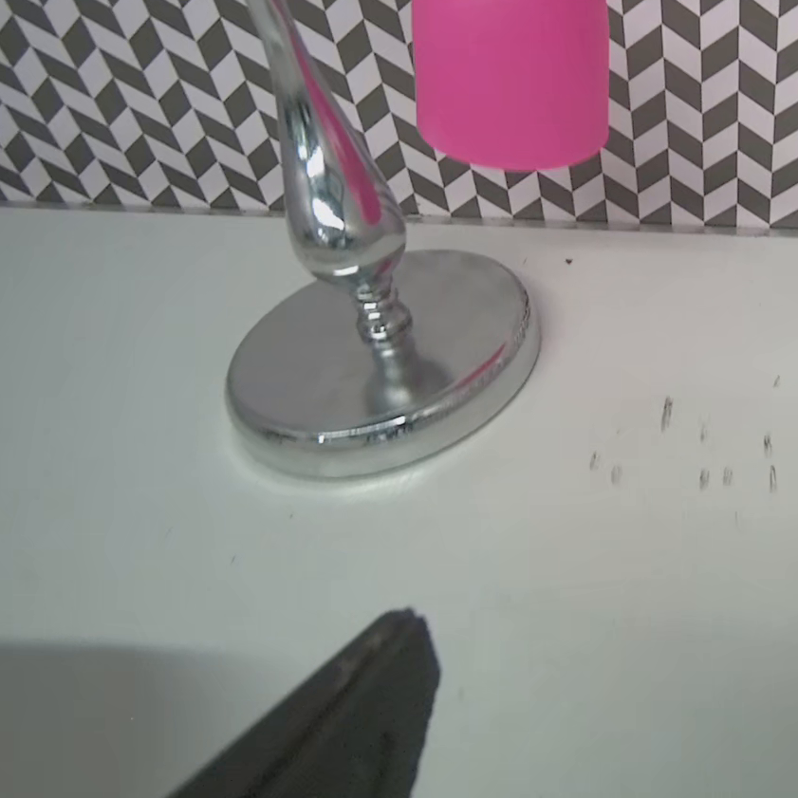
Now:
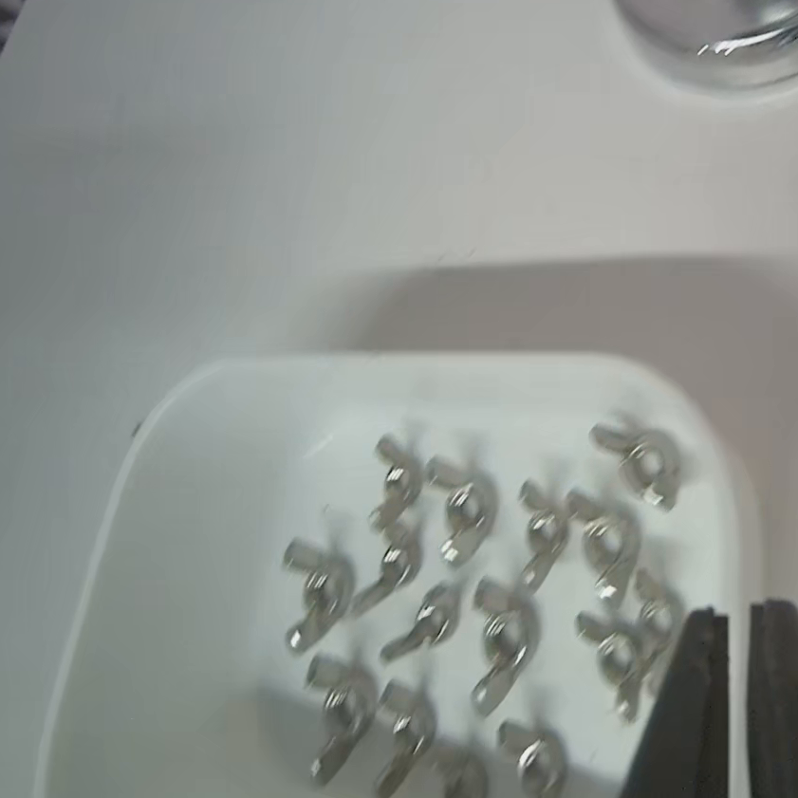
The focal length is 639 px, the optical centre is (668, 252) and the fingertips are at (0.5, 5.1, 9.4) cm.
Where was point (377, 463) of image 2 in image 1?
out of view
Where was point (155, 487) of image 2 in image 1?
out of view
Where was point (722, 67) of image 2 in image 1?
[302, 458]
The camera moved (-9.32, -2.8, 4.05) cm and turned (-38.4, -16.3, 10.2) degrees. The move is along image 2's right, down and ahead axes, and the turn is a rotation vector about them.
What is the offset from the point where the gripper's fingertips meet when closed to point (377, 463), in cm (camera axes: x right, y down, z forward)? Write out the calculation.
Match in image 1: out of view, so can't triangulate
Depth: about 26.6 cm
Right of the camera: about -12.2 cm
Down from the camera: about 8.2 cm
From the fingertips = (right, down, depth) - fingertips = (-12.2, 8.2, 26.6) - (0.5, 5.1, 9.4) = (-12.7, 3.1, 17.2) cm
Would closing now pinch that exact spot? no
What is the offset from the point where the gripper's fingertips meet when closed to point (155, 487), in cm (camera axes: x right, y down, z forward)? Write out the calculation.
Match in image 1: out of view, so can't triangulate
Depth: about 25.5 cm
Right of the camera: about -20.6 cm
Down from the camera: about 8.8 cm
From the fingertips = (right, down, depth) - fingertips = (-20.6, 8.8, 25.5) - (0.5, 5.1, 9.4) = (-21.1, 3.7, 16.1) cm
Would closing now pinch that exact spot? no
